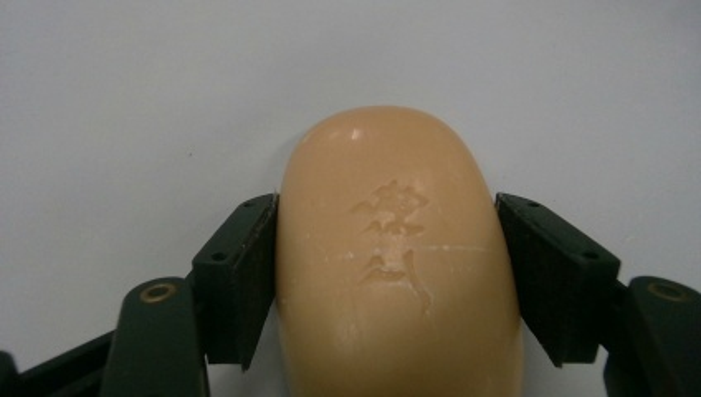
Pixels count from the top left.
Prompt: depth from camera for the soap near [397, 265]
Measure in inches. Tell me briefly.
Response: Seen from the camera, the soap near [397, 265] lies at a depth of 3 inches.

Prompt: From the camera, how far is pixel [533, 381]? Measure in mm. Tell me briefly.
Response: The estimated depth of pixel [533, 381] from the camera is 83 millimeters.

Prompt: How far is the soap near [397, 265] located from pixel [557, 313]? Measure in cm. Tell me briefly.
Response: The vector from the soap near [397, 265] to pixel [557, 313] has a length of 3 centimeters.

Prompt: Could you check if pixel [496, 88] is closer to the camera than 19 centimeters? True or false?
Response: true

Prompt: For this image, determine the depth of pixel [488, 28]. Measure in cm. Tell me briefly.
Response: The range from the camera to pixel [488, 28] is 14 centimeters.

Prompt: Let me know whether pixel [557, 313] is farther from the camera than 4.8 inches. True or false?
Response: false

